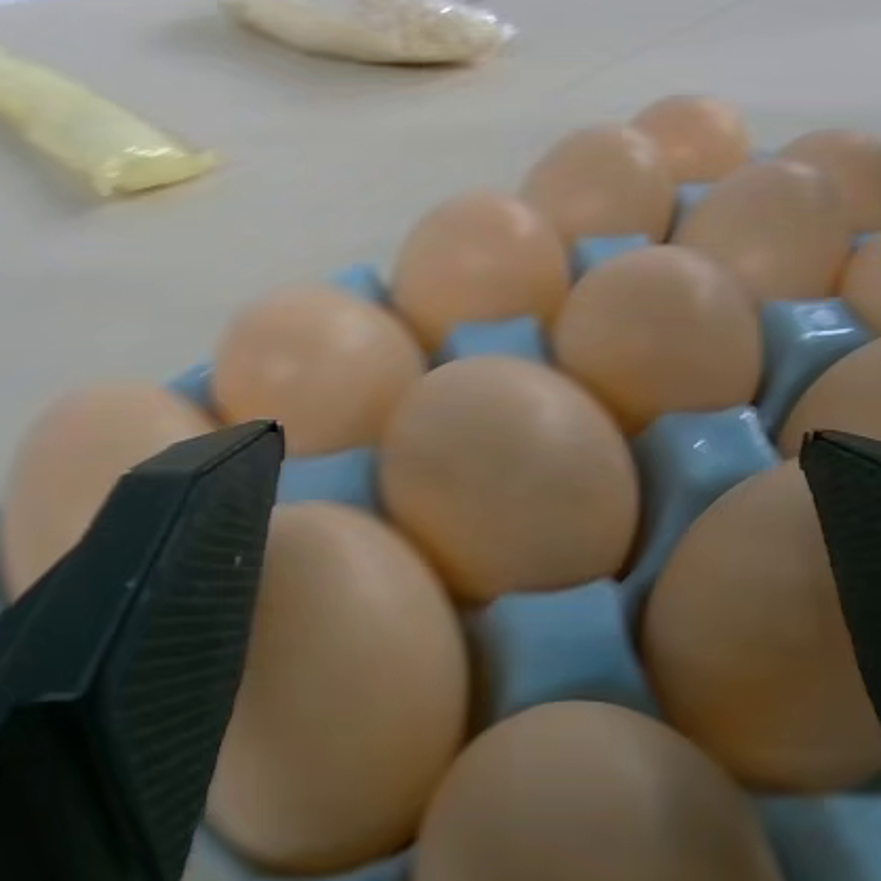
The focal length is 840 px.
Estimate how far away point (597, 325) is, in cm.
15.8
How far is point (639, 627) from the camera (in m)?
0.120
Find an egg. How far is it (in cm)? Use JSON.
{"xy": [578, 804], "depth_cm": 8.1}
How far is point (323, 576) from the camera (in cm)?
10.3
